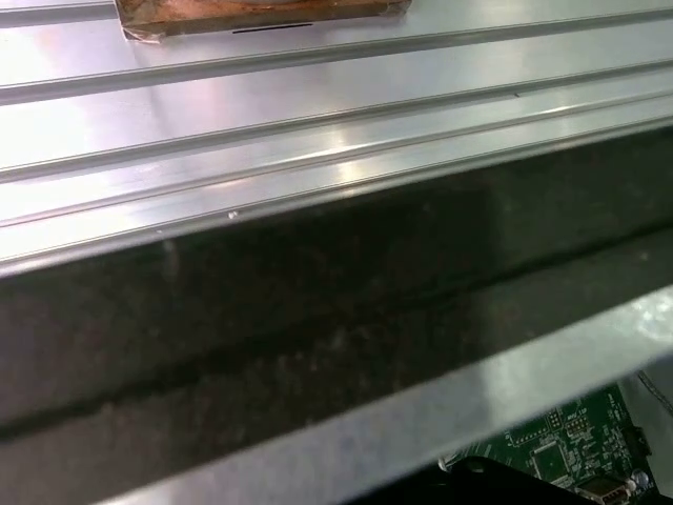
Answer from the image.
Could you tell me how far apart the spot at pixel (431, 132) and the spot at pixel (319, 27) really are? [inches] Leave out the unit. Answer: 3.4
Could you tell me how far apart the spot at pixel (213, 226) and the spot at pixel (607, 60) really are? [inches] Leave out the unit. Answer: 11.0
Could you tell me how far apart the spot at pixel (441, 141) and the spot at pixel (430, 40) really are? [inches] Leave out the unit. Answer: 2.5
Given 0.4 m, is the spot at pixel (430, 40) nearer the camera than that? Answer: yes
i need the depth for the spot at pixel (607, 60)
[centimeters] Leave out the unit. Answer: 27.7
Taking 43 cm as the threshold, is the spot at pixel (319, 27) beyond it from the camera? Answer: no
